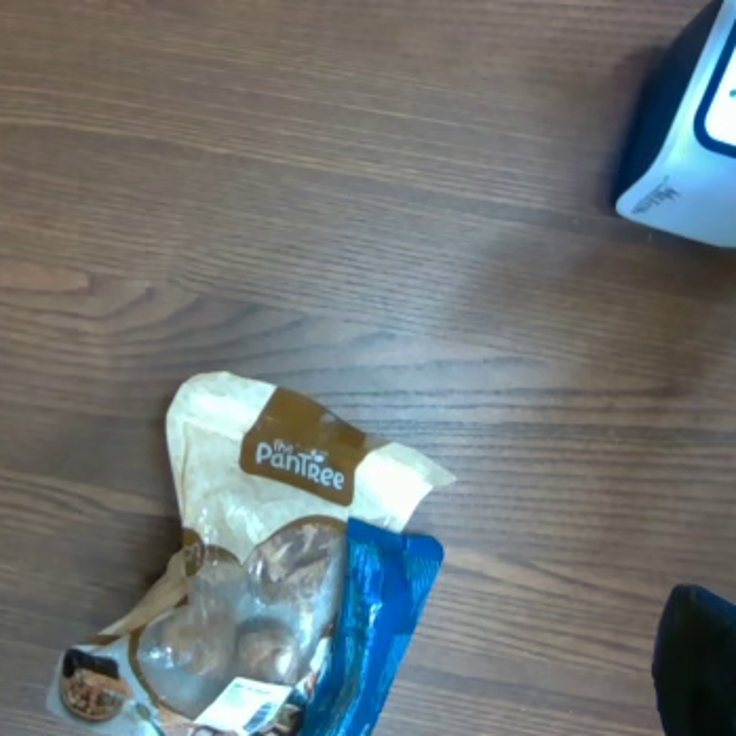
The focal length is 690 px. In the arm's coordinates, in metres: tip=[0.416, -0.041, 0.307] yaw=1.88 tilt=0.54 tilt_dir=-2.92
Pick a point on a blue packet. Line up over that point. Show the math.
Blue packet: at (395, 559)
Going straight down, the gripper lands at: (256, 489)
Gap right in the image ≈ 0.078 m
Gap up in the image ≈ -0.040 m
Image right, in the arm's axes = (cos(yaw), sin(yaw)) = (cos(1.88), sin(1.88)) = (-0.304, 0.953)
Image up, in the arm's axes = (-sin(yaw), cos(yaw)) = (-0.953, -0.304)
Move = gap right · image right + gap up · image up = 0.078 · (-0.304, 0.953) + (-0.040) · (-0.953, -0.304) = (0.014, 0.086) m
Target = tip + move = (0.416, -0.041) + (0.014, 0.086) = (0.430, 0.045) m
Length of the move = √(0.014² + 0.086²) = 0.087 m
Already lined up (within 0.02 m)? 0.087 ≥ 0.02, so no
